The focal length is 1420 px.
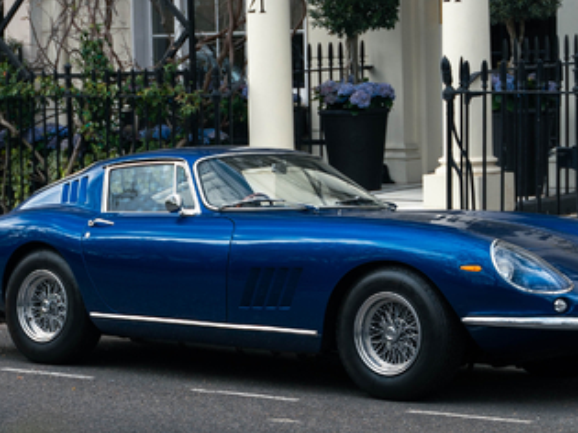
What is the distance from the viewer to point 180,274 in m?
7.66

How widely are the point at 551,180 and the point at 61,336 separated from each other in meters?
7.70

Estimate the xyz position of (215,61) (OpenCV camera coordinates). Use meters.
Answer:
(-0.74, -1.56, 14.24)

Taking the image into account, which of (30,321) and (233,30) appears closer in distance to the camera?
(30,321)

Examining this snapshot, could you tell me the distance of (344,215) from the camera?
24.9 feet

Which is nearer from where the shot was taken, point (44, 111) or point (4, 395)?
point (4, 395)

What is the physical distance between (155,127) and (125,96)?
1.40ft

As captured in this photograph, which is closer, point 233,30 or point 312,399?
point 312,399

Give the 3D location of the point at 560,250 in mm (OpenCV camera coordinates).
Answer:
(1328, 166, 6975)

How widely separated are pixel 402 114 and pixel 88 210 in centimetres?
782

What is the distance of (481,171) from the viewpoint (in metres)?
12.1

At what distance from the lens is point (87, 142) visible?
45.8 ft

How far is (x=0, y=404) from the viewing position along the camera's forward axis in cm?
713

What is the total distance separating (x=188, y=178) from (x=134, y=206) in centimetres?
39

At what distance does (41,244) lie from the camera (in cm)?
832

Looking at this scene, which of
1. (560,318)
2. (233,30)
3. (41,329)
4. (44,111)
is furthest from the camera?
(233,30)

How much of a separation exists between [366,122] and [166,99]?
241cm

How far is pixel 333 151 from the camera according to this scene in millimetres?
15103

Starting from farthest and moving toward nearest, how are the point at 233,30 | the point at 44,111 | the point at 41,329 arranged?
the point at 233,30, the point at 44,111, the point at 41,329

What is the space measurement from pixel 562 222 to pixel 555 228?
20 centimetres

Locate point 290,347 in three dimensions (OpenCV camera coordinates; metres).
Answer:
(0.01, 0.68, 7.30)

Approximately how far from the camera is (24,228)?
27.3 ft

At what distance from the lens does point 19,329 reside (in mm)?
8404
